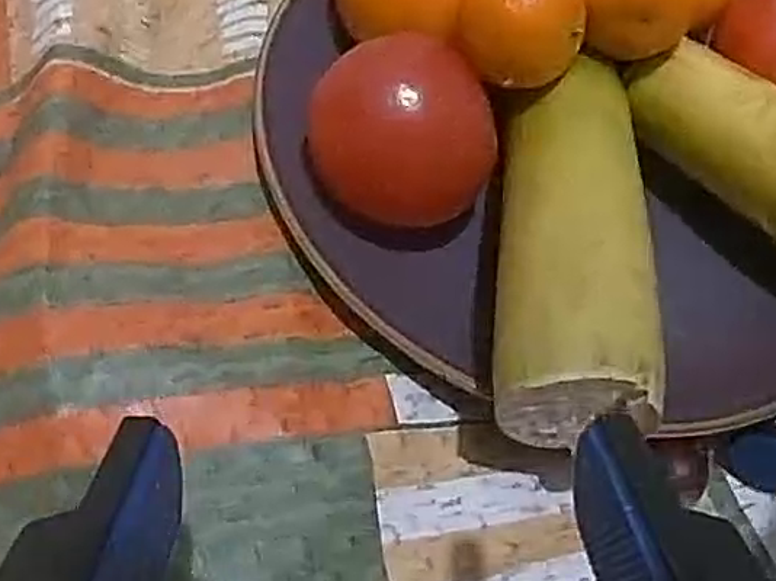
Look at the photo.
Q: I'm about to grab the fruit at column 398, row 115. How wide is it?
A: 4.4 cm
Q: Looking at this photo, what's the depth of the dark plate?
A: 21.8 cm
Q: Checking: how far is the fruit at column 398, row 115 from my camera right now?
A: 20.4 cm
